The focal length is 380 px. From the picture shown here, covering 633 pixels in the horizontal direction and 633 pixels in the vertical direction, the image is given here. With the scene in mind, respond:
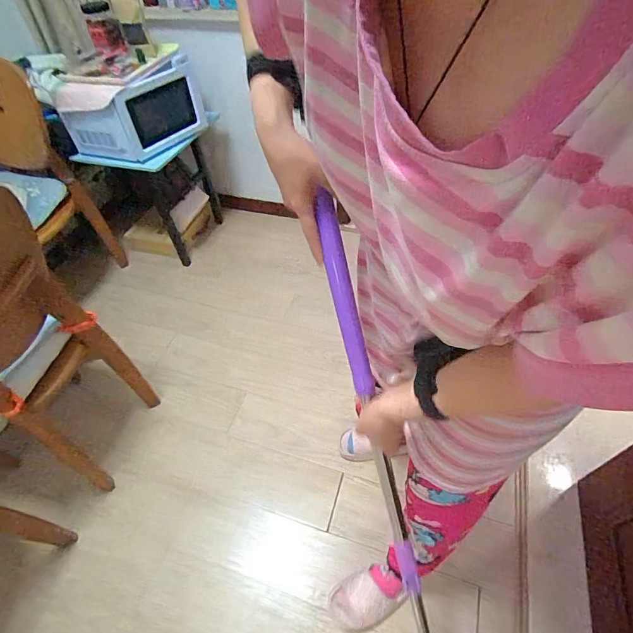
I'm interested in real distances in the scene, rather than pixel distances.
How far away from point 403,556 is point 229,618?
63.9cm

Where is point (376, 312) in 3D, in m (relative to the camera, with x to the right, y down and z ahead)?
(0.082, -0.006, 0.518)

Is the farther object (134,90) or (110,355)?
(134,90)

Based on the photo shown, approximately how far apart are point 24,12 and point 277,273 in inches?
54.29

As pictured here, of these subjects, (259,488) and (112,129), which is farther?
(112,129)

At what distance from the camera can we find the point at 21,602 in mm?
1029

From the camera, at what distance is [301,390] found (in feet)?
4.618

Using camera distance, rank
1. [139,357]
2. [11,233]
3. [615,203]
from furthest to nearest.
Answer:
[139,357]
[11,233]
[615,203]

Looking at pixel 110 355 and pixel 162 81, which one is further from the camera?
pixel 162 81

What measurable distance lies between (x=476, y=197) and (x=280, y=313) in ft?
4.995

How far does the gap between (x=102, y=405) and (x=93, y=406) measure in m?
0.033

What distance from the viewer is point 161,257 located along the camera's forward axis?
1834 millimetres

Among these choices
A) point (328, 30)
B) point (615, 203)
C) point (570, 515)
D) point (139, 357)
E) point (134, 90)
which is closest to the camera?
point (615, 203)

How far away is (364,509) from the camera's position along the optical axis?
3.594ft

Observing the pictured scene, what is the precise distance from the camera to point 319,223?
0.475 m

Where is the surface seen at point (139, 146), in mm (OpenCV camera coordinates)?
(-620, -594, 1335)

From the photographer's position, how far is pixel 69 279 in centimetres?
151.7

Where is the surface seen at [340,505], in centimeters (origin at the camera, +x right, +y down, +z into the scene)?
(7.0, 55.6, 112.1)

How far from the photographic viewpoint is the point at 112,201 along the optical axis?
174.9 cm

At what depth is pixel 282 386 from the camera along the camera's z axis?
1.432m

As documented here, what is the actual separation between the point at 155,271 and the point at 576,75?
6.147 ft

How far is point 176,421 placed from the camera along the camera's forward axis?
1.417 metres

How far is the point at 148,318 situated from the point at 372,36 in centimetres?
167.3
